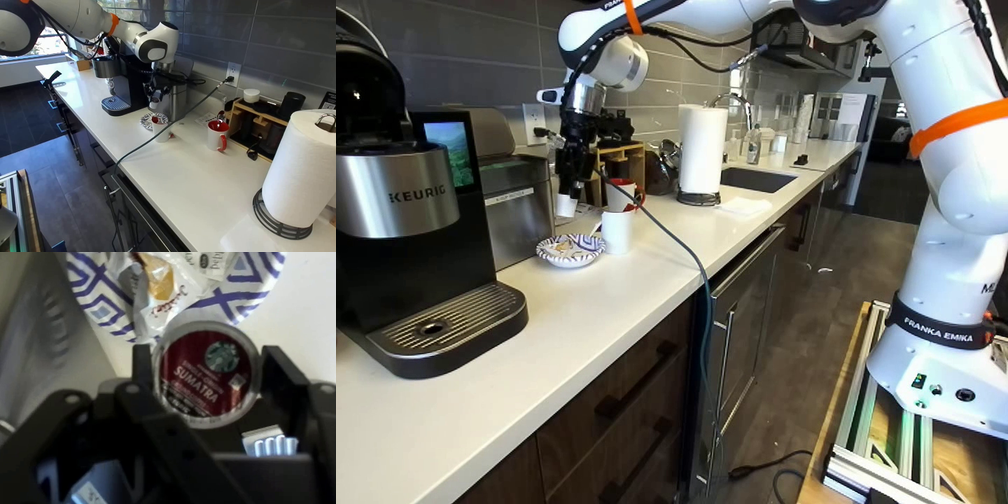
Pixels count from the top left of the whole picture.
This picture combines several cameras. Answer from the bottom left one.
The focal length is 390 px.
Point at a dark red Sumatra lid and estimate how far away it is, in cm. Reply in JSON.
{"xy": [207, 373], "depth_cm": 15.7}
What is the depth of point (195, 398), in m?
0.158
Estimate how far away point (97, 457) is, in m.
0.119
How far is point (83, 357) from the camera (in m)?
0.315
